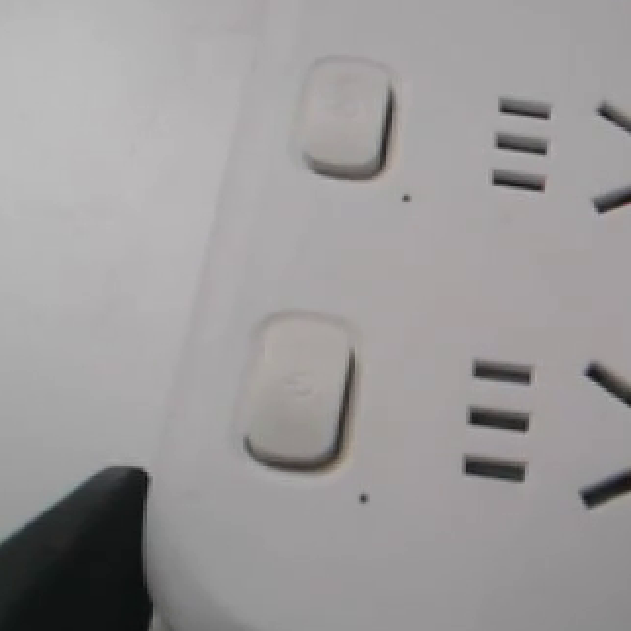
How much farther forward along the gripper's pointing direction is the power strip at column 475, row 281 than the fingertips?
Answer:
1.8 centimeters
